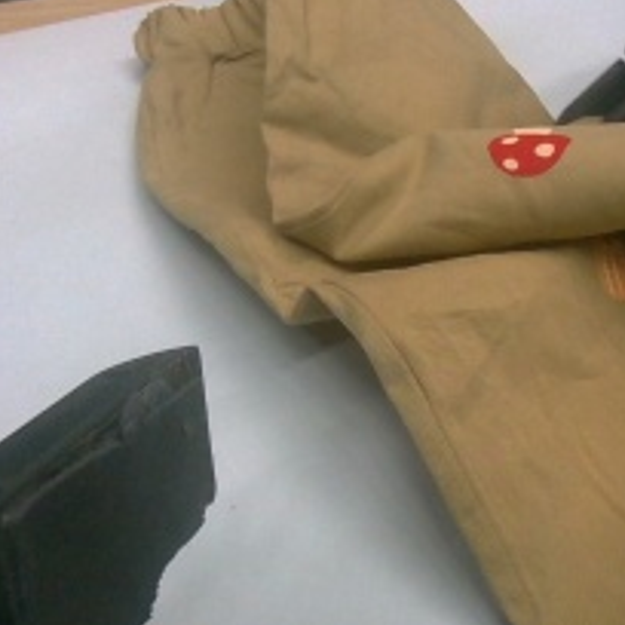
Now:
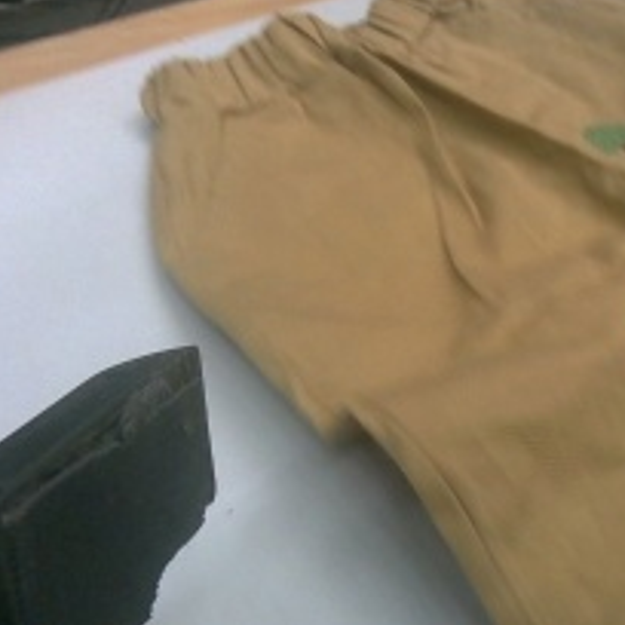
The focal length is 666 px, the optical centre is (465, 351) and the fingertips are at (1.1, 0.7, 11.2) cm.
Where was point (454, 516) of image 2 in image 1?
[408, 388]
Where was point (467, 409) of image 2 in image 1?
[424, 294]
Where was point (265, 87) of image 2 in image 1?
[255, 36]
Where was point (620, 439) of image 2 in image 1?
[575, 347]
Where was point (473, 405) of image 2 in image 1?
[430, 292]
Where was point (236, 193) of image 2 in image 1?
[221, 126]
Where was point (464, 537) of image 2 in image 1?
[417, 408]
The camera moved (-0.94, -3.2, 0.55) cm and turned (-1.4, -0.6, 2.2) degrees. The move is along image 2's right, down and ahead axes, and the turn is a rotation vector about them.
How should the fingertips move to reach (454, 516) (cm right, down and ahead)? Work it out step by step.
Same point in image 1: (408, 388)
Lens distortion: small
With the camera's turn undone = (408, 388) rotated by (1.4, 0.6, -2.2) degrees = (416, 374)
Parallax in y = 374 − 516 = -142 px
Pixels from centre = 374 − 351 = 23 px
Depth = (focal length × move down − pixels from centre × move ahead) ÷ parallax = (666 × (-3.2) − 23 × 0.55) ÷ (-142) = (-2131.2 − 12.65) ÷ (-142) = -2143.85 ÷ (-142) = 15.1 cm
Right of the camera = (x − centre x) × depth ÷ focal length = (454 − 465) × 15.1 ÷ 666 = -0.2 cm
Down from the camera = (y − centre y) × depth ÷ focal length = (516 − 351) × 15.1 ÷ 666 = 3.7 cm
From the fingertips = (right, down, depth) − fingertips = (-0.2, 3.7, 15.1) − (1.1, 0.7, 11.2) = (-1.3, 3.0, 3.9) cm
Is that point where the fingertips would close? no
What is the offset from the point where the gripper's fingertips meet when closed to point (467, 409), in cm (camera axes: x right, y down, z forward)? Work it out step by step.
Same point in image 1: (424, 294)
Lens distortion: small
With the camera's turn undone = (424, 294) rotated by (1.4, 0.6, -2.2) degrees = (428, 279)
Parallax in y = 279 − 409 = -130 px
Pixels from centre = 279 − 351 = -72 px
Depth = (focal length × move down − pixels from centre × move ahead) ÷ parallax = (666 × (-3.2) − (-72) × 0.55) ÷ (-130) = (-2131.2 − (-39.6)) ÷ (-130) = -2091.6 ÷ (-130) = 16.1 cm
Right of the camera = (x − centre x) × depth ÷ focal length = (467 − 465) × 16.1 ÷ 666 = 0.0 cm
Down from the camera = (y − centre y) × depth ÷ focal length = (409 − 351) × 16.1 ÷ 666 = 1.4 cm
From the fingertips = (right, down, depth) − fingertips = (0.0, 1.4, 16.1) − (1.1, 0.7, 11.2) = (-1.1, 0.7, 4.9) cm
Is that point where the fingertips would close? no
